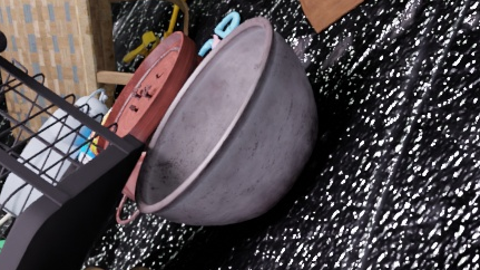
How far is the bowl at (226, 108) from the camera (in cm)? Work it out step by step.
Endpoints: (268, 20), (140, 213)
True size ≈ 14.8 cm
Apparent size = √((268 − 140)² + (213 − 20)²) = 232 px
Focal length ≈ 1020 px
Distance = focal length × true size ÷ apparent size = 1020 × 14.8 ÷ 232 = 65.1 cm
